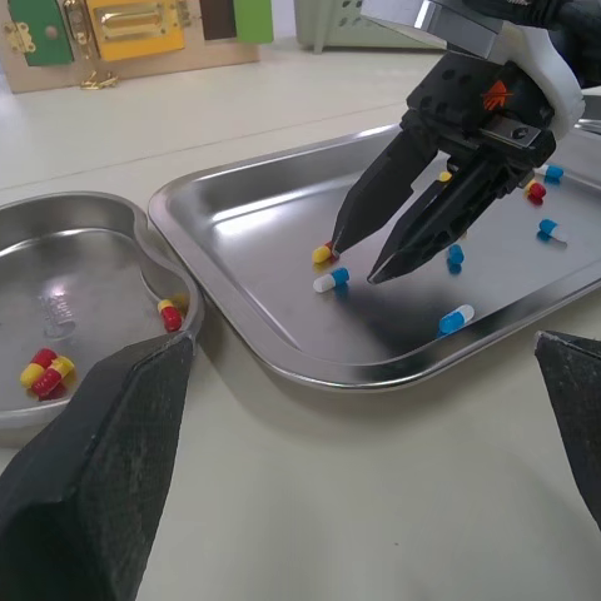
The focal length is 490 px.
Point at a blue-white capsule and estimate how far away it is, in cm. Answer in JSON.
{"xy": [337, 278], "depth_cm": 24.8}
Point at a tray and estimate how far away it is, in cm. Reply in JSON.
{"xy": [244, 224], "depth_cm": 30.2}
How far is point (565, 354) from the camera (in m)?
0.092
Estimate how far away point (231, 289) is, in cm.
20.5
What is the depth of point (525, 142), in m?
0.183
